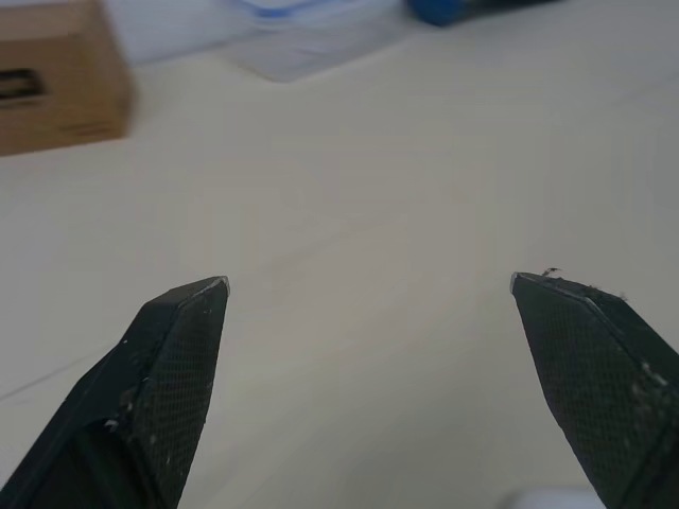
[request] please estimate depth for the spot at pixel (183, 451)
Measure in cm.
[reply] Close to 7.0 cm.
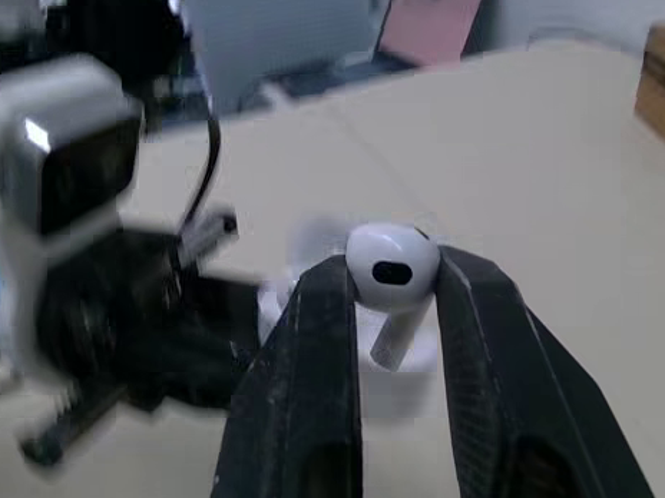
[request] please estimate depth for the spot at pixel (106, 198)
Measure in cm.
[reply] Close to 20.1 cm.
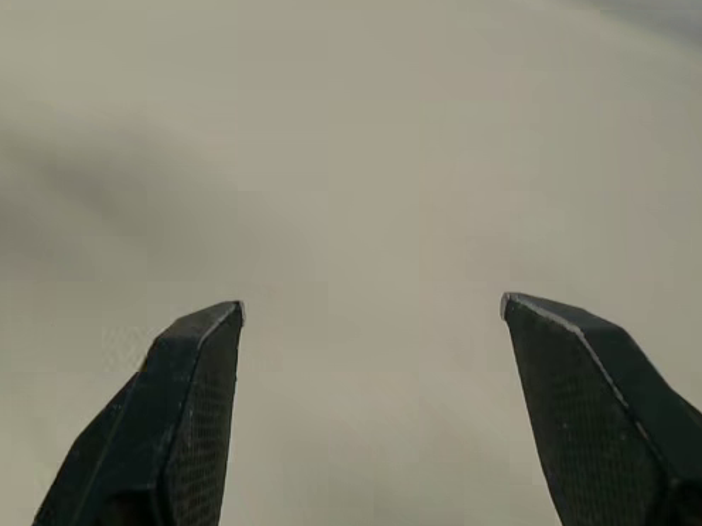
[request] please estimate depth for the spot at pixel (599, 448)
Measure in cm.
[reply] Close to 7.0 cm.
